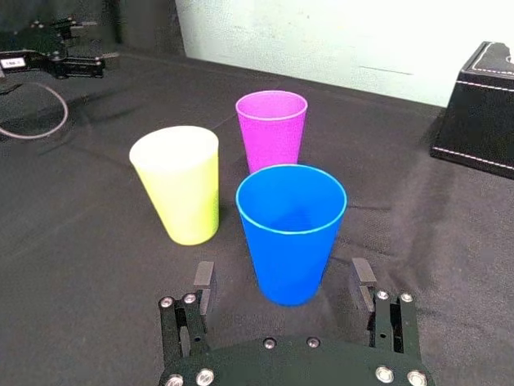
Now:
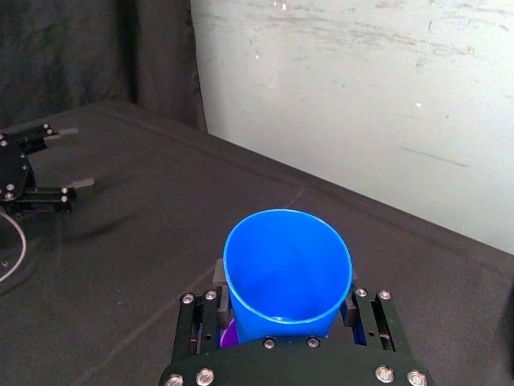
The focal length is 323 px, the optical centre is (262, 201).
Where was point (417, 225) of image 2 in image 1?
[369, 96]
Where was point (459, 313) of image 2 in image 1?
[398, 134]
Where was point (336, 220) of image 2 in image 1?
[308, 98]
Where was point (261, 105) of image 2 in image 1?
[236, 47]
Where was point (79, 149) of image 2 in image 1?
hidden
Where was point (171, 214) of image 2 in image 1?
[175, 103]
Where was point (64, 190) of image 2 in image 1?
[97, 58]
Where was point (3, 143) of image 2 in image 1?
[41, 26]
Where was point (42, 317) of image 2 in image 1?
[89, 158]
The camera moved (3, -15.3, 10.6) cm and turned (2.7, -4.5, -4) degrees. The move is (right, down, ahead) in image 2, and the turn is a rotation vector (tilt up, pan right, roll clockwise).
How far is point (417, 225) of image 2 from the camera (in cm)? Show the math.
Match in image 1: (369, 96)
Lens distortion: small
With the camera's turn undone = (369, 96) rotated by (-2.7, 4.5, 4) degrees = (403, 118)
Disparity in y = 118 - 225 = -107 px
Pixels from centre = 118 - 201 = -83 px
Depth = (focal length * move down - pixels from centre * move ahead) / disparity = (323 * (-15.3) - (-83) * 10.6) / (-107) = (-4941.9 - (-879.8)) / (-107) = -4062.1 / (-107) = 38.0 cm
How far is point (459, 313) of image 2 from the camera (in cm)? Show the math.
Match in image 1: (398, 134)
Lens distortion: small
With the camera's turn undone = (398, 134) rotated by (-2.7, 4.5, 4) degrees = (432, 158)
Disparity in y = 158 - 313 = -155 px
Pixels from centre = 158 - 201 = -43 px
Depth = (focal length * move down - pixels from centre * move ahead) / disparity = (323 * (-15.3) - (-43) * 10.6) / (-155) = (-4941.9 - (-455.8)) / (-155) = -4486.1 / (-155) = 28.9 cm
